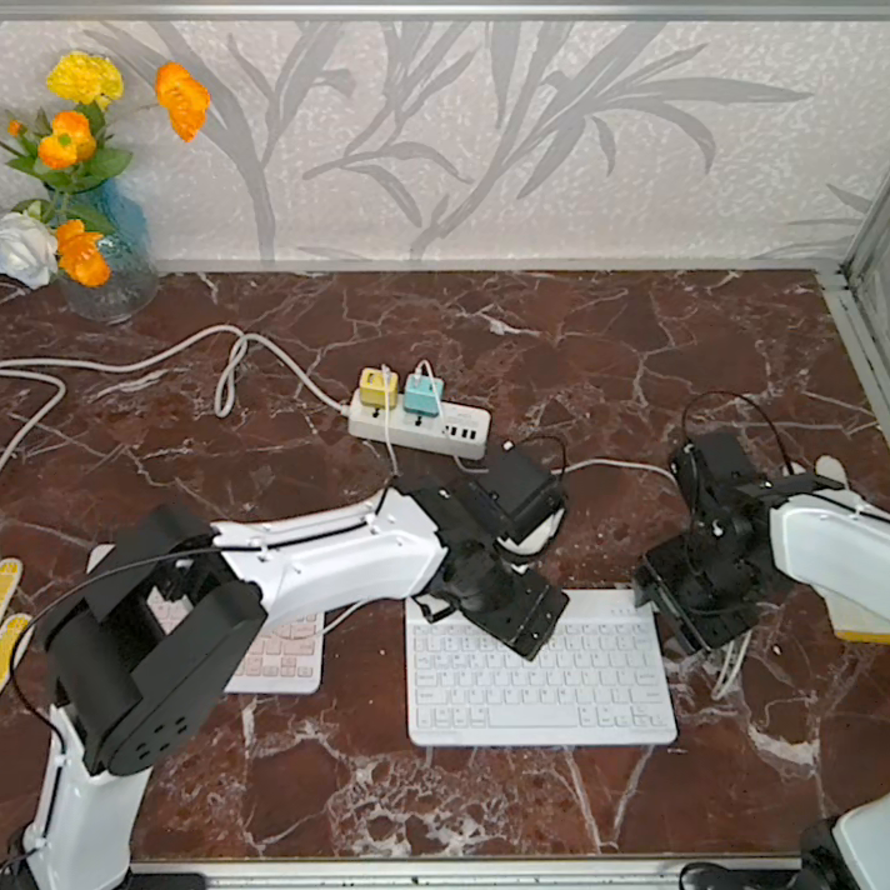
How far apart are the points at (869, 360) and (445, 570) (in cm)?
78.9
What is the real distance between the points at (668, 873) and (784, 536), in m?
0.348
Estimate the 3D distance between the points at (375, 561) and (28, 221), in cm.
50.4
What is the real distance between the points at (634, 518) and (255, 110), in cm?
63.5
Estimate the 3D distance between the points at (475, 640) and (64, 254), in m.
0.551
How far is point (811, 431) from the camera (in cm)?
107.2
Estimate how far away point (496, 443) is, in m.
1.067
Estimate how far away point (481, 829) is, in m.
0.797
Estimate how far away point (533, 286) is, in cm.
121.9
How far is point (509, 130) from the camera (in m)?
1.122
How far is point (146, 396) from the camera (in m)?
1.105
